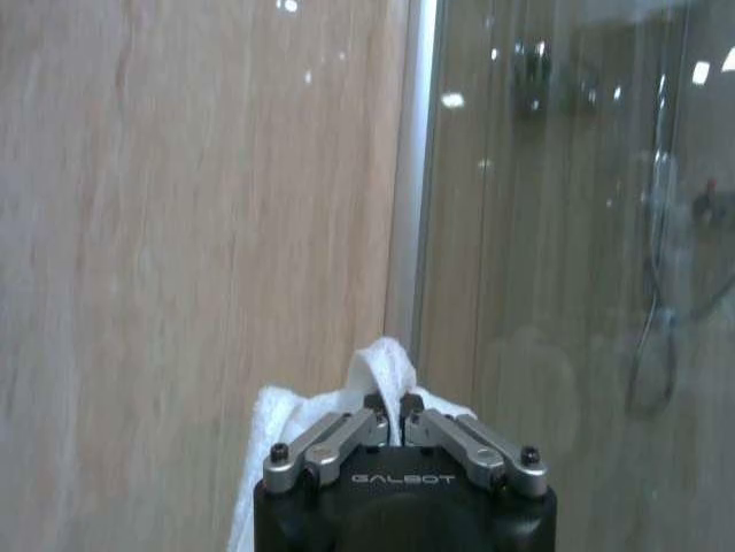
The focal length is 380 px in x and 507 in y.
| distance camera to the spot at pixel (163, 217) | 217 mm |
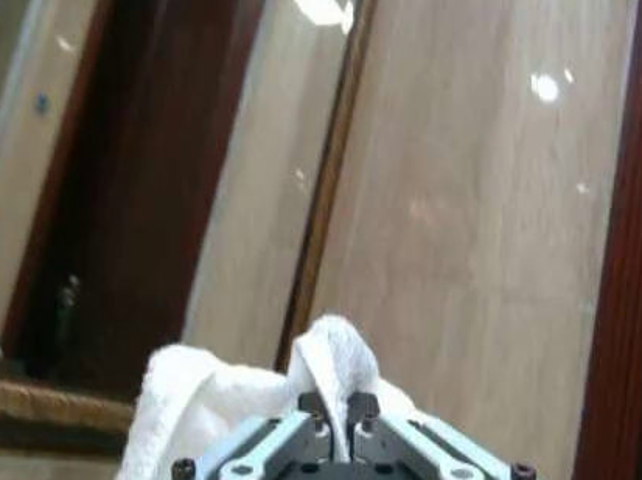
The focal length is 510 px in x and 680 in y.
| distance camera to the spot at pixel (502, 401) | 636 mm |
